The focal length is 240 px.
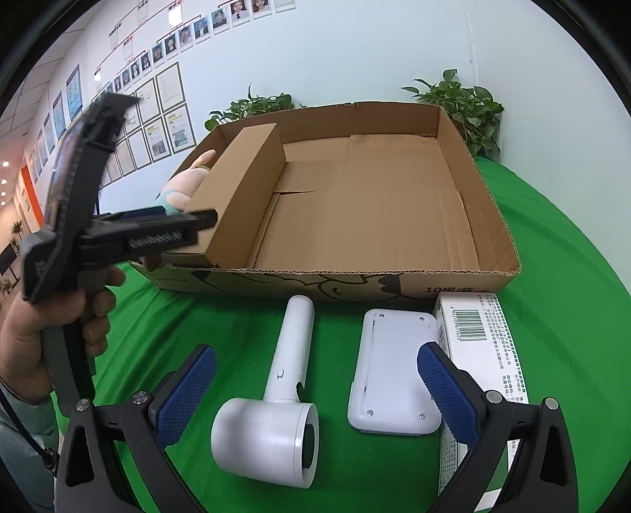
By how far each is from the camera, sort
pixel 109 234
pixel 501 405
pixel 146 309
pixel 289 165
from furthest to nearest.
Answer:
pixel 289 165 > pixel 146 309 > pixel 109 234 > pixel 501 405

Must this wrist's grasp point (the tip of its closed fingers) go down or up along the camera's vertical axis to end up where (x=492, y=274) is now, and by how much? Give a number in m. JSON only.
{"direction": "up", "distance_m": 0.035}

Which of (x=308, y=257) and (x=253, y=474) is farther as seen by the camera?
(x=308, y=257)

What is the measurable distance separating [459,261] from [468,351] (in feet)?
0.410

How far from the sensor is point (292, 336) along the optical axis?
0.597 ft

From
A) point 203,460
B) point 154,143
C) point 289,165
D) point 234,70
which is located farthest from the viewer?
point 154,143

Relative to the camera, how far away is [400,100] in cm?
89.1

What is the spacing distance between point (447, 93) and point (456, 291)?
1001mm

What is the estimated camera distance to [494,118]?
0.627 meters

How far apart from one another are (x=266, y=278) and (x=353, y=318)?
0.089 metres

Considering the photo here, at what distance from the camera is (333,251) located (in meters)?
0.272

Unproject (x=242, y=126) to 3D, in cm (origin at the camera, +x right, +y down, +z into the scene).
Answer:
(-14.7, -29.3, 41.2)

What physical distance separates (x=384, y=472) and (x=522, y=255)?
0.322 metres

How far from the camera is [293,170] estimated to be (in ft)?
1.240

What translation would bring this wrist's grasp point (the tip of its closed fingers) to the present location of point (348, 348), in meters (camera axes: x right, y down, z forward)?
(0.027, 0.028, 0.073)

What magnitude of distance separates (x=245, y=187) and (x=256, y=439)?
252mm

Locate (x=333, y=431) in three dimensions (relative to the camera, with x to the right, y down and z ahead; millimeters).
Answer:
(12, 114, 149)

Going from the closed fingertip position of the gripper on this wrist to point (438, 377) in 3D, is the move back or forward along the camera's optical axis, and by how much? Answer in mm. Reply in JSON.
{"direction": "back", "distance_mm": 44}

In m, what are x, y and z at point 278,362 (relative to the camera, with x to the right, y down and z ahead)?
(-0.027, 0.063, 0.164)

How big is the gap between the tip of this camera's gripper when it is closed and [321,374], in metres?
0.074

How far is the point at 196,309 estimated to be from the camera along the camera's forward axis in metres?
0.260

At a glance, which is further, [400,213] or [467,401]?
[400,213]

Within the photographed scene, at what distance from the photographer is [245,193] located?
0.267 meters

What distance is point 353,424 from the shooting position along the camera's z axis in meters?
0.133

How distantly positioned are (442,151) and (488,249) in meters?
0.227

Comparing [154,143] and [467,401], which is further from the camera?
[154,143]

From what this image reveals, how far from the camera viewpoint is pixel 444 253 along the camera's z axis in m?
0.243
